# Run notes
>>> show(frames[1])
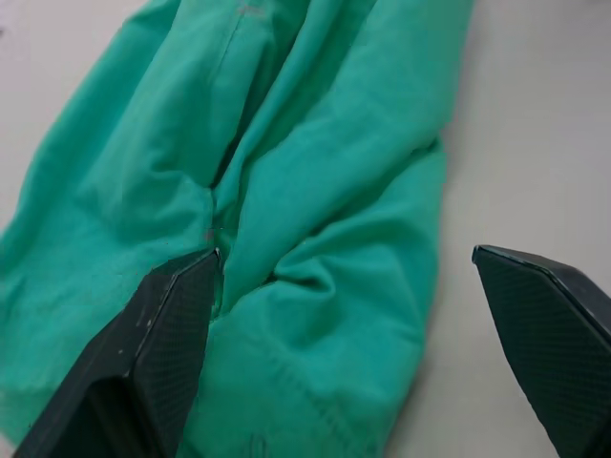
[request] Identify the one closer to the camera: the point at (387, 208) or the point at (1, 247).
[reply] Weighing the point at (387, 208) against the point at (1, 247) for camera distance, the nearer is the point at (387, 208).
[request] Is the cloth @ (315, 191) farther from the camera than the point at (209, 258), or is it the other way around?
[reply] Depth comparison of the cloth @ (315, 191) and the point at (209, 258): the farther is the cloth @ (315, 191).
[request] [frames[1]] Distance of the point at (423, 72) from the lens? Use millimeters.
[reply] In camera coordinates, the point at (423, 72) has a depth of 129 mm.
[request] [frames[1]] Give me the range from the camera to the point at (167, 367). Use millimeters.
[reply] Looking through the camera, the point at (167, 367) is about 67 mm away.
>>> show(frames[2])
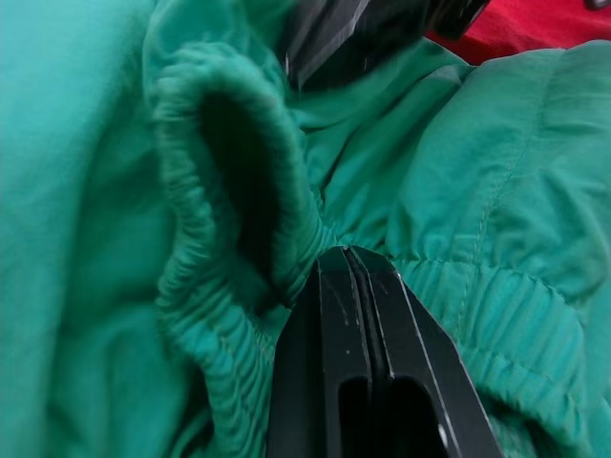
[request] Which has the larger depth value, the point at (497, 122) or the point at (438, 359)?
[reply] Between the point at (497, 122) and the point at (438, 359), the more distant from the lens is the point at (497, 122).
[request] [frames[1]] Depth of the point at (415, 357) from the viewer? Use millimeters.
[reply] The z-distance from the camera to the point at (415, 357) is 97 mm.
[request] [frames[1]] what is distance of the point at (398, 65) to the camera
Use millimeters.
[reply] Seen from the camera, the point at (398, 65) lies at a depth of 127 mm.
